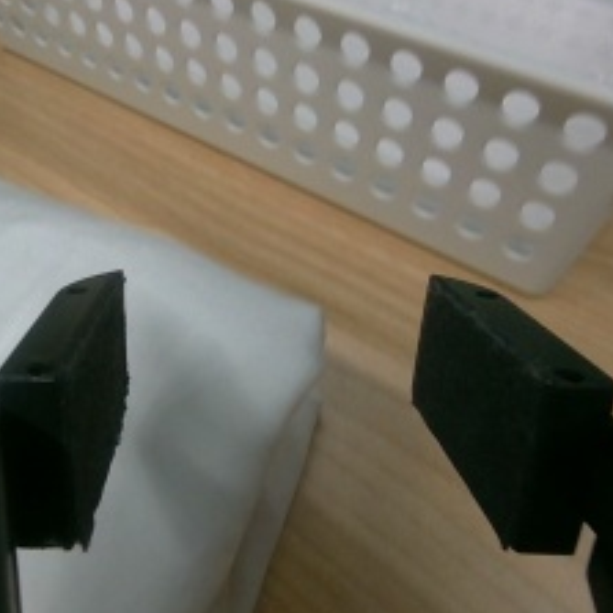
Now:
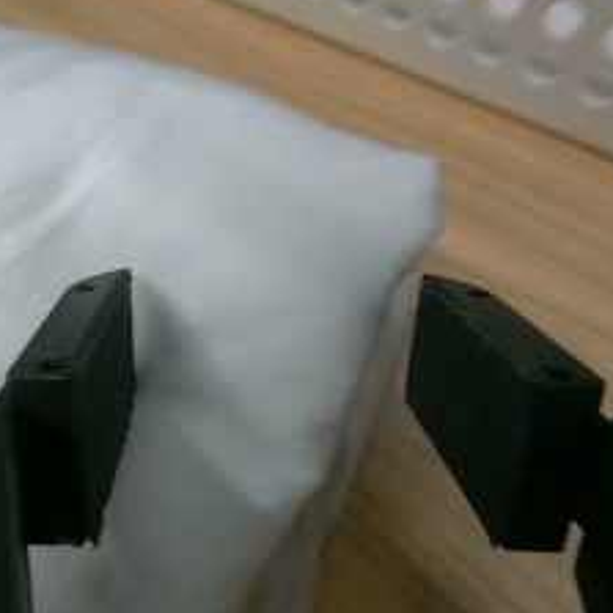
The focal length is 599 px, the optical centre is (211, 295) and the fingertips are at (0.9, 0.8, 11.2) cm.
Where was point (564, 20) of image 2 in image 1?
[436, 173]
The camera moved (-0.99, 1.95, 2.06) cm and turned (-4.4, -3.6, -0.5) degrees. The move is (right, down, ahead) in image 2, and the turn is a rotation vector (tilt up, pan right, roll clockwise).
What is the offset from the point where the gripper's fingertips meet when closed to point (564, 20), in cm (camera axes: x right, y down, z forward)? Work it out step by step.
In image 1: (436, 173)
Lens distortion: small
Corrected for the turn = (436, 173) rotated by (4.4, 3.6, 0.5) degrees = (486, 123)
Parallax in y = 123 - 20 = 103 px
Pixels from centre = 123 - 295 = -172 px
Depth = (focal length × move down - pixels from centre × move ahead) / parallax = (599 × 1.95 - (-172) × 2.06) / 103 = (1168.05 - (-354.32)) / 103 = 1522.37 / 103 = 14.8 cm
Right of the camera = (x - centre x) × depth / focal length = (564 - 211) × 14.8 / 599 = 8.7 cm
Down from the camera = (y - centre y) × depth / focal length = (20 - 295) × 14.8 / 599 = -6.8 cm
From the fingertips = (right, down, depth) - fingertips = (8.7, -6.8, 14.8) - (0.9, 0.8, 11.2) = (7.8, -7.6, 3.6) cm
Between the fingers? no
